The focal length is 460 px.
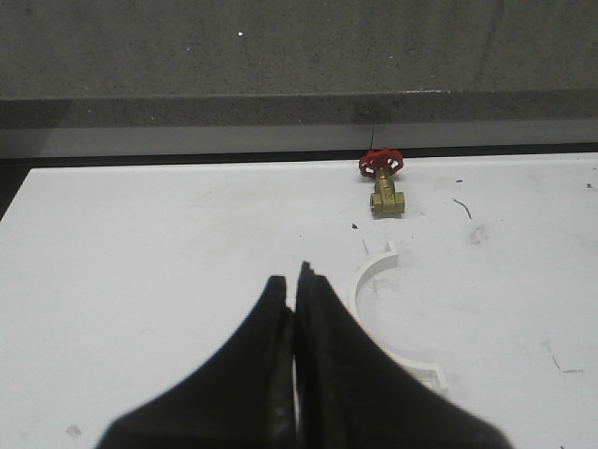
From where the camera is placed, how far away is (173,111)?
520 mm

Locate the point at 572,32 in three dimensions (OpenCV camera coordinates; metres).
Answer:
(0.358, -0.225, 0.607)

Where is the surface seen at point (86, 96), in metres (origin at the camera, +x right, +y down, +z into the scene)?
(-0.233, -0.117, 0.506)

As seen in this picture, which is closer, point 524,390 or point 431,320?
point 524,390

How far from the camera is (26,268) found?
17.93 inches

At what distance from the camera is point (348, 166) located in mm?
560

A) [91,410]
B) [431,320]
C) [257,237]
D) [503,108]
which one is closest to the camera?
[91,410]

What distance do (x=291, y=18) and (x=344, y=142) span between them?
0.215 metres

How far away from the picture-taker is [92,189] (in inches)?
21.14

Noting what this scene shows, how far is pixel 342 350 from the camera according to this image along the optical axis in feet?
0.271

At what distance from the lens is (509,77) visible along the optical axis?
0.524 meters

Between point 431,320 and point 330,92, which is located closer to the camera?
point 431,320

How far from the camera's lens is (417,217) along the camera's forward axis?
1.637 ft

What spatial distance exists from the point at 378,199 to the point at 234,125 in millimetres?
189

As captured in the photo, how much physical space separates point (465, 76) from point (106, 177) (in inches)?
17.18

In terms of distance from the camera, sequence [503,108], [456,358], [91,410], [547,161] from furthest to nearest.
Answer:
1. [547,161]
2. [503,108]
3. [456,358]
4. [91,410]

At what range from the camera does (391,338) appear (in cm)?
39.9

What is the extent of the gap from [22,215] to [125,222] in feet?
0.379

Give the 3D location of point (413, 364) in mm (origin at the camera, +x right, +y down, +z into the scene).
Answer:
(94, 132, 379)

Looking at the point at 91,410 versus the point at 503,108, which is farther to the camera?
the point at 503,108

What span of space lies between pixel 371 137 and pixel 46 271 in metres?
0.382

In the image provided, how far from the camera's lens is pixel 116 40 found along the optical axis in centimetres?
60.4

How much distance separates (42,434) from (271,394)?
36.3cm
